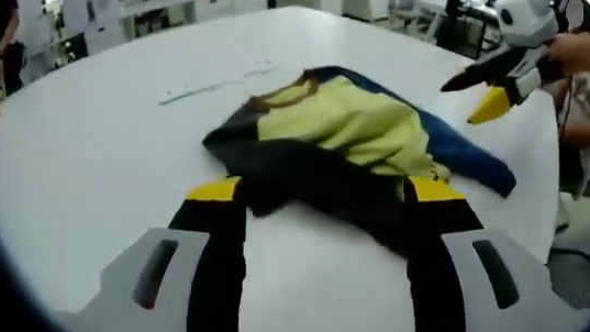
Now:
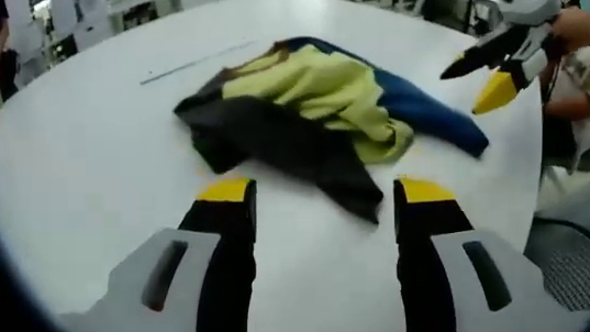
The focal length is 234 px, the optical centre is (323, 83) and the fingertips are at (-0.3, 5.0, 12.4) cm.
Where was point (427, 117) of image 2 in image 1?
[464, 158]
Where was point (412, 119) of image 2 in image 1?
[450, 160]
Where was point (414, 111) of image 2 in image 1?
[452, 153]
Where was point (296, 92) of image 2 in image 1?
[344, 136]
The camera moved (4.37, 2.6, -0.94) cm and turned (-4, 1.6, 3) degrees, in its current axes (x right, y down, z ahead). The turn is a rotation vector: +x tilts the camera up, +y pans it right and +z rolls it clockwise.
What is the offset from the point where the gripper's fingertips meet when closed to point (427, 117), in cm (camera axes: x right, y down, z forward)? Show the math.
Same point in image 1: (464, 158)
Lens distortion: too large to triangulate
Depth by eye ≈ 24.9 cm
Right of the camera ≈ 12.0 cm
Down from the camera ≈ 3.9 cm
From the fingertips = (right, down, depth) - fingertips = (12.0, 3.9, 24.9) - (-0.3, 5.0, 12.4) = (12.3, -1.1, 12.5) cm
Between the fingers? no
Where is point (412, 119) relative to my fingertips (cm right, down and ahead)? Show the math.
Same point in image 1: (450, 160)
Lens distortion: too large to triangulate
Depth by eye ≈ 25.5 cm
Right of the camera ≈ 10.3 cm
Down from the camera ≈ 4.2 cm
From the fingertips = (right, down, depth) - fingertips = (10.3, 4.2, 25.5) - (-0.3, 5.0, 12.4) = (10.6, -0.8, 13.1) cm
Between the fingers? no
